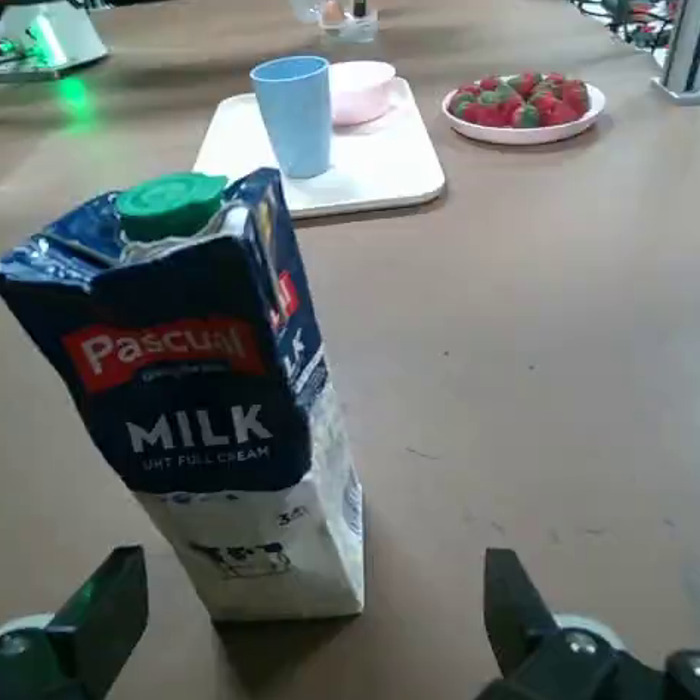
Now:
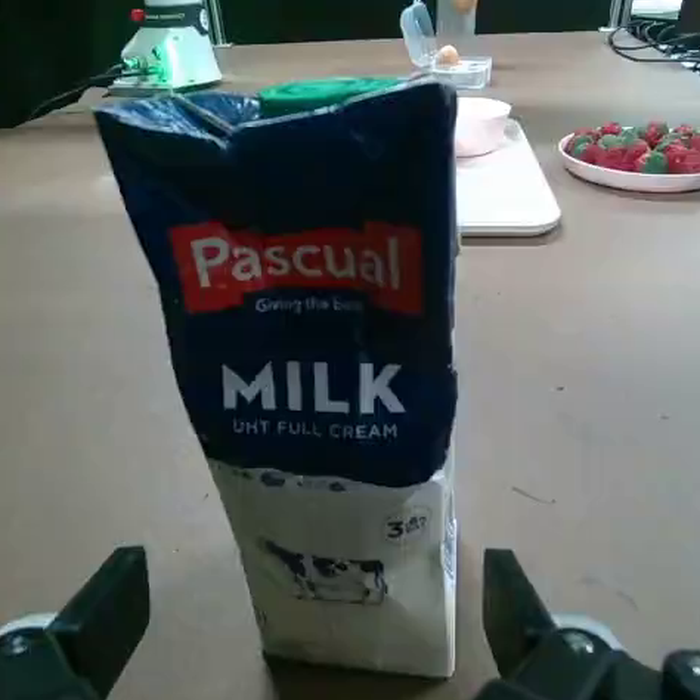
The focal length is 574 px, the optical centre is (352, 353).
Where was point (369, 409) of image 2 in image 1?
[245, 438]
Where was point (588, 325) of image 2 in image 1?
[470, 289]
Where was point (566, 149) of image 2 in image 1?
[449, 109]
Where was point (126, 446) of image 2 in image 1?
[68, 463]
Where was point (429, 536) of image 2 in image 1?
[312, 518]
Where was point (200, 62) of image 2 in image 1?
[80, 39]
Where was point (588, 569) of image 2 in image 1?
[467, 508]
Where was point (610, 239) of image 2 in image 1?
[491, 199]
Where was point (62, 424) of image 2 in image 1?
[5, 451]
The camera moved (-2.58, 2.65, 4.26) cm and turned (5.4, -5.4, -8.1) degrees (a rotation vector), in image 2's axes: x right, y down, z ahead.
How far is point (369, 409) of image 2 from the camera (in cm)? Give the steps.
Match in image 1: (245, 438)
Lens distortion: small
Without the rotation = (245, 438) rotated by (-5.4, 5.4, 8.1) degrees = (284, 480)
Disparity in x = 284 - 369 = -85 px
Pixels from centre = 284 - 352 = -68 px
Depth = (focal length * move right - pixels from centre * move ahead) / disparity = (574 * (-2.58) - (-68) * 4.26) / (-85) = (-1480.92 - (-289.68)) / (-85) = -1191.24 / (-85) = 14.0 cm
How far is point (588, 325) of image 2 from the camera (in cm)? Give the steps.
Match in image 1: (470, 289)
Lens distortion: small
Without the rotation = (470, 289) rotated by (-5.4, 5.4, 8.1) degrees = (531, 364)
Disparity in x = 531 - 588 = -57 px
Pixels from centre = 531 - 352 = 179 px
Depth = (focal length * move right - pixels from centre * move ahead) / disparity = (574 * (-2.58) - 179 * 4.26) / (-57) = (-1480.92 - 762.54) / (-57) = -2243.46 / (-57) = 39.4 cm
